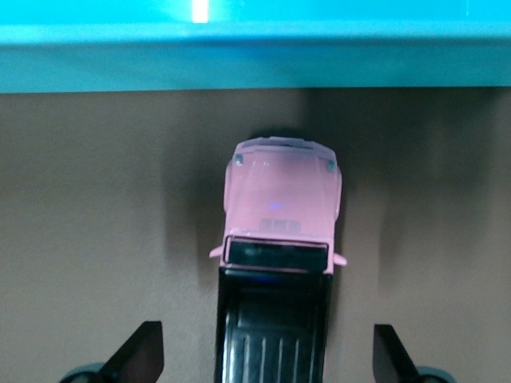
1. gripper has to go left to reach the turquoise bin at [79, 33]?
yes
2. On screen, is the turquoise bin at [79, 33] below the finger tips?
no
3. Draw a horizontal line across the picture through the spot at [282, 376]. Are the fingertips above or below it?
above
